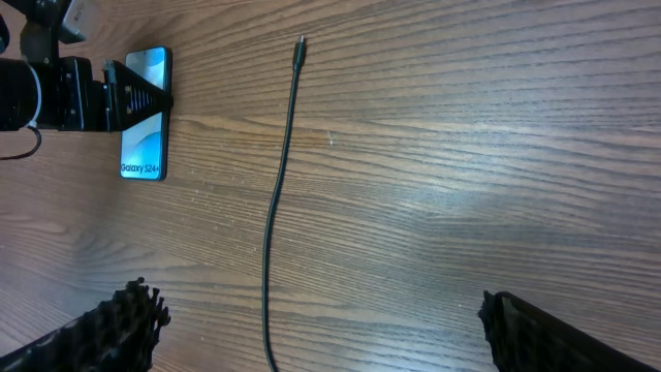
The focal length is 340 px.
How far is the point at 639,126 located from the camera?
0.713ft

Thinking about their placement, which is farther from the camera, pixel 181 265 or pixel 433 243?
pixel 181 265

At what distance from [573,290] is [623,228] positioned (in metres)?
0.052

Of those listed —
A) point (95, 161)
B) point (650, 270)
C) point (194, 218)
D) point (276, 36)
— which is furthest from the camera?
point (95, 161)

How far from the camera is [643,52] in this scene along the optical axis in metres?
0.217

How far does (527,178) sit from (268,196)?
226 mm

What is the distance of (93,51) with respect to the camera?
0.459 metres

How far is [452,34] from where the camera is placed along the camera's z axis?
10.46 inches

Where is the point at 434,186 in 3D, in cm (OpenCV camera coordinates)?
(8.6, 0.2, 27.0)

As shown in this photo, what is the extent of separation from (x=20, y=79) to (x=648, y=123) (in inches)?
18.56

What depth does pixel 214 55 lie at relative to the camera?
368 millimetres

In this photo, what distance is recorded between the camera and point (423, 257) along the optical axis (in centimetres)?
27.2

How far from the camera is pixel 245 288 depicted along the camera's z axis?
0.345 m

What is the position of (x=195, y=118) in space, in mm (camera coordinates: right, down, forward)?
(-148, -74, 377)

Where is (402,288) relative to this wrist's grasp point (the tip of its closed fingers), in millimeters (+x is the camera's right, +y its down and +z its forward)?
(63, 52, 184)

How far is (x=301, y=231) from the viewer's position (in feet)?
1.046

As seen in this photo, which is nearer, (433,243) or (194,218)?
(433,243)

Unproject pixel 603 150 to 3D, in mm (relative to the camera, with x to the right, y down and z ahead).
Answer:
(188, -23, 225)

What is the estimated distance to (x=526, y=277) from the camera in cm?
24.2

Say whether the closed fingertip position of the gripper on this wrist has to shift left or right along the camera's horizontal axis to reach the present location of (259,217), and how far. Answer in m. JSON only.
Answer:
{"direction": "left", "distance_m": 0.068}

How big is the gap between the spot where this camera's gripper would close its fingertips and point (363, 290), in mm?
209

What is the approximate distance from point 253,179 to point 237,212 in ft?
0.132

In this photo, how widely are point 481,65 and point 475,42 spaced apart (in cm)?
1.9

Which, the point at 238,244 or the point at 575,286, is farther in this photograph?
the point at 238,244

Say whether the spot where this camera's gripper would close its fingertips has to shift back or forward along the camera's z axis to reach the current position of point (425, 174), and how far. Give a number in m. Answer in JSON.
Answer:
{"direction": "forward", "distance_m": 0.178}

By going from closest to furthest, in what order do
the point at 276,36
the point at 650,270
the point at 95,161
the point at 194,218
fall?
the point at 650,270, the point at 276,36, the point at 194,218, the point at 95,161

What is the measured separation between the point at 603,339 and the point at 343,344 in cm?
19.2
